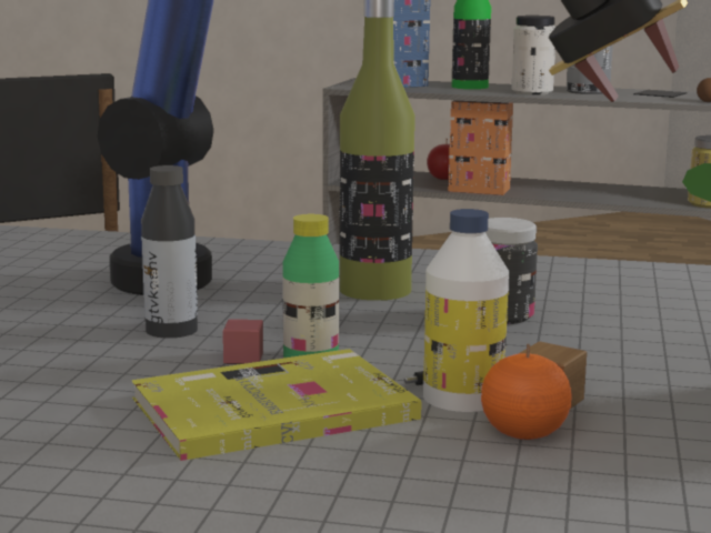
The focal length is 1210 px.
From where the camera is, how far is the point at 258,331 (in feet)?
3.421

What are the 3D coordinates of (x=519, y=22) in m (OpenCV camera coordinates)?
(0.273, -0.407, 2.023)

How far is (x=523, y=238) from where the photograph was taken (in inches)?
45.11

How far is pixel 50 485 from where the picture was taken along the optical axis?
2.674 feet

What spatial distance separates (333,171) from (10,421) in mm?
1306

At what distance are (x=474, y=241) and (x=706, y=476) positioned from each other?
0.793 feet

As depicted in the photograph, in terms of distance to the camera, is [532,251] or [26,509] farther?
[532,251]

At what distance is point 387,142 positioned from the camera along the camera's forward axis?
120.0 centimetres

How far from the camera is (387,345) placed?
1104mm

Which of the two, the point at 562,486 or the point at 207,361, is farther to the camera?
the point at 207,361

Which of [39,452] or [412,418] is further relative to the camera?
[412,418]

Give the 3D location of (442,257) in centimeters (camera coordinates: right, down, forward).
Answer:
(6.8, -0.7, 94.0)

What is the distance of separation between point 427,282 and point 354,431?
132 millimetres

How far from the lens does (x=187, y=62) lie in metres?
1.205

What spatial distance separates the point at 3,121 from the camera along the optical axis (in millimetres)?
2376

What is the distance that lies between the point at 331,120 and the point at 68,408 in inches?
49.57

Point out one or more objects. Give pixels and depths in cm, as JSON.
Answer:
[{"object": "block", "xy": [242, 341], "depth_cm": 104.5}, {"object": "bottle", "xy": [377, 170], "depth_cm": 120.6}, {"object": "book", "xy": [271, 402], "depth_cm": 92.4}]

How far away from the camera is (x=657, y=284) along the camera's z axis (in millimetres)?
1307
